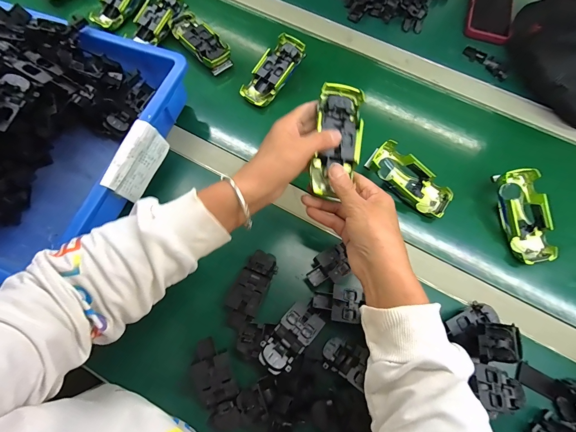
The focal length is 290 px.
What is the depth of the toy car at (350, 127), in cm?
34.3
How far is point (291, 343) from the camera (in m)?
0.336
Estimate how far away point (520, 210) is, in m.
0.401
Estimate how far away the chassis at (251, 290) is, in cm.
37.4
